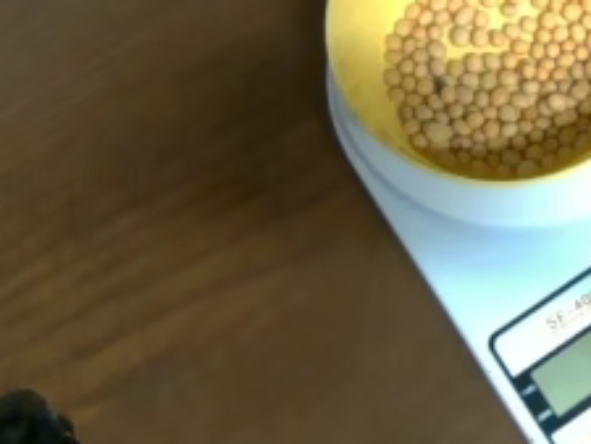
Please estimate how far the surface at (x=405, y=158) lies from the surface at (x=518, y=363). Measure in centimeters. Digits only. 9.1
Between the surface at (x=405, y=158) and the surface at (x=148, y=130), what's closest to the camera? surface at (x=405, y=158)
Is the surface at (x=403, y=327) less than 64 centimetres out from the lens? yes
Tell me which of the surface at (x=529, y=119) and the surface at (x=248, y=111) sits nearer to the lens. surface at (x=529, y=119)
So is the surface at (x=518, y=363) further from the camera than 17 centimetres, would you say? yes
Determine the distance from the surface at (x=256, y=66) to the surface at (x=529, y=119). Measure in centimeters. Digits only. 13.7
Distance of the surface at (x=248, y=111) relative to the surface at (x=403, y=327)? Measure in centimeters. Digits only. 11.6
Can you tell how far the surface at (x=256, y=66) is from the camera? Measure in centimeters. Digits only. 38.7
